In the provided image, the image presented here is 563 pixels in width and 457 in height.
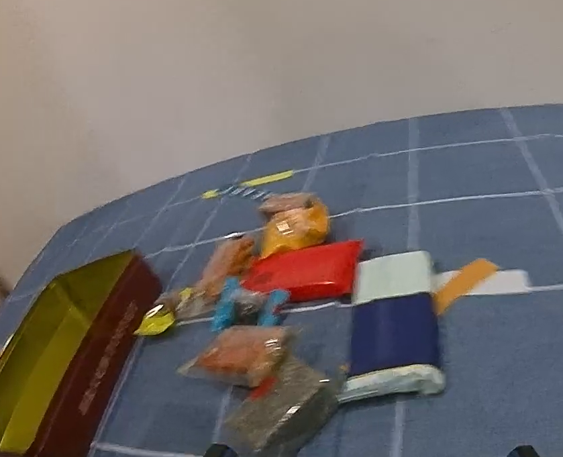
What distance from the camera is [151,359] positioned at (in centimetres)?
35.0

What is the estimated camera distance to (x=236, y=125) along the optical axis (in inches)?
26.44

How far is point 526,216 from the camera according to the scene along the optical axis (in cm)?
30.2

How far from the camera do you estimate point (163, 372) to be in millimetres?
328

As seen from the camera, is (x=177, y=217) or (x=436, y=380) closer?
(x=436, y=380)

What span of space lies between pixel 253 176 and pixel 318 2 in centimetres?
26.8

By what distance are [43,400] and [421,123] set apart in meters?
0.596

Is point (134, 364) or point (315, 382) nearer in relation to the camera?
point (315, 382)

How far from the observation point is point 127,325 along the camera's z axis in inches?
14.71

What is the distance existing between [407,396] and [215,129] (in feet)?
1.886

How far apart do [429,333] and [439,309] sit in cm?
3.5

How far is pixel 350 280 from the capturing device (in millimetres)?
302

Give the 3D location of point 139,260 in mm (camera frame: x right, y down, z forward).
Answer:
(-150, 26, 415)

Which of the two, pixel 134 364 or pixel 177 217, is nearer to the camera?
pixel 134 364

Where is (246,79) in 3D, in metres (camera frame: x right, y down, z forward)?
(-0.063, -0.235, 0.619)

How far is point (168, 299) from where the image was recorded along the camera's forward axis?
0.385m

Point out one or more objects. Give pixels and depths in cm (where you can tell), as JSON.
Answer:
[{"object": "tin", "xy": [63, 361]}, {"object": "dark seed bar", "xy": [281, 416], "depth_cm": 20.5}]

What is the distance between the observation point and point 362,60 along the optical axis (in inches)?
21.64
